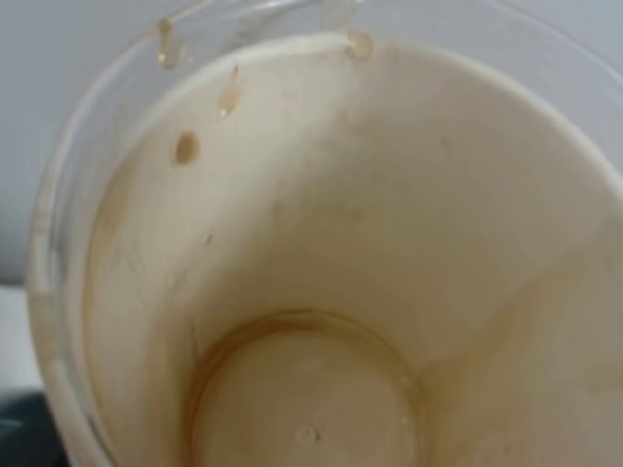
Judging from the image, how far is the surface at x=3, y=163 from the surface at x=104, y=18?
10.5 cm
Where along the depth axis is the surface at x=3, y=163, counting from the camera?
31.3 cm
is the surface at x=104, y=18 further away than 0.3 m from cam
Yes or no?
no
